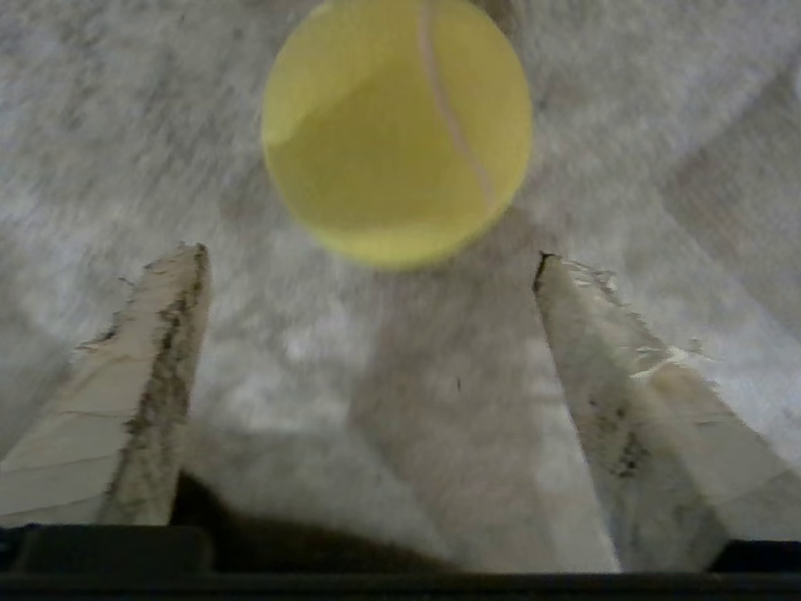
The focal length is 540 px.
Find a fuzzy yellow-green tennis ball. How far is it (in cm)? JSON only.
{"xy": [435, 148], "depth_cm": 12.5}
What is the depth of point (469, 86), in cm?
11.4
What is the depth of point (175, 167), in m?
0.20
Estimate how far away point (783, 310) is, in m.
0.20
